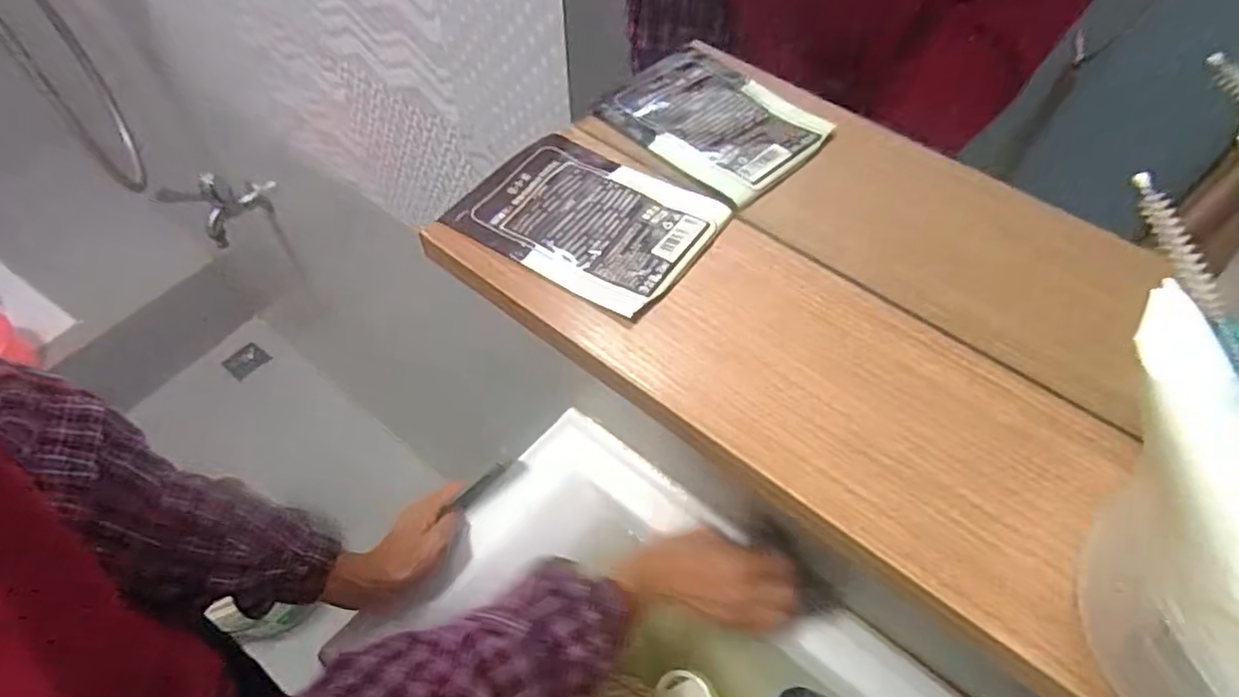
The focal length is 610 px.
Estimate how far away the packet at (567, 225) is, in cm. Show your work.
Edges: (439, 220), (731, 212)
Real size ≈ 13.4 cm
Size in the image = √((731 − 439)² + (220 − 212)²) = 292 px
Distance = focal length × real size / size in the image = 610 × 13.4 / 292 = 28.0 cm
